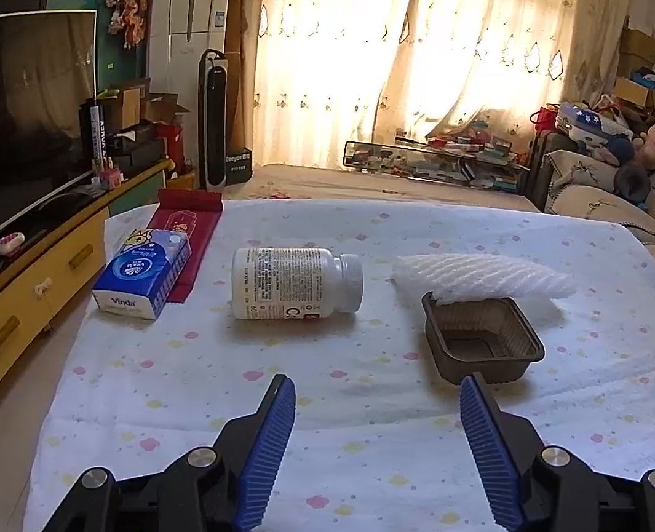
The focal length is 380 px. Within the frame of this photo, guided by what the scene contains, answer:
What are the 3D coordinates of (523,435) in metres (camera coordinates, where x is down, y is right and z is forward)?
(0.040, 0.046, 0.075)

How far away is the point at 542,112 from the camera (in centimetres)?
227.5

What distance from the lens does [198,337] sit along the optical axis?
0.770ft

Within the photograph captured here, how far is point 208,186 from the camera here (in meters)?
2.321

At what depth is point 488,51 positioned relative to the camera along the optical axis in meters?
2.223

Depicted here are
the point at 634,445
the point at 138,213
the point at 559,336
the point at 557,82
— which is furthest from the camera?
the point at 557,82

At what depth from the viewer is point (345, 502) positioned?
5.73 inches

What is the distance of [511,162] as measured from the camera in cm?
232.2

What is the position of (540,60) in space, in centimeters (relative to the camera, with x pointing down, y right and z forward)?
(-156.9, 150.5, 217.7)

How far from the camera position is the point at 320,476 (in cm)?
15.7

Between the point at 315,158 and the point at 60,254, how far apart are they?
1985mm

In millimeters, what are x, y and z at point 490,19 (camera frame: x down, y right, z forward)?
(-1794, 1084, 2096)

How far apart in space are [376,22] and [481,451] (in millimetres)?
2824

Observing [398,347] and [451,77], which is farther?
[451,77]

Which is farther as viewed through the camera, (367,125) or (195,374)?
(367,125)

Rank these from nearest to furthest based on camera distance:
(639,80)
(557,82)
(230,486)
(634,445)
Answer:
(230,486) < (634,445) < (639,80) < (557,82)

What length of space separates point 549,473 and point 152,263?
26.7cm

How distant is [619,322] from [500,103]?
2672mm

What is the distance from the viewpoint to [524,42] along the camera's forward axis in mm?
2131

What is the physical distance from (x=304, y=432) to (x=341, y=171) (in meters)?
2.385

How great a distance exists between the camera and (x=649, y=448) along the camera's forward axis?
0.501 feet

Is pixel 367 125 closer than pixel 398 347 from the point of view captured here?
No

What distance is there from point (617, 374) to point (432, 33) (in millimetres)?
2725
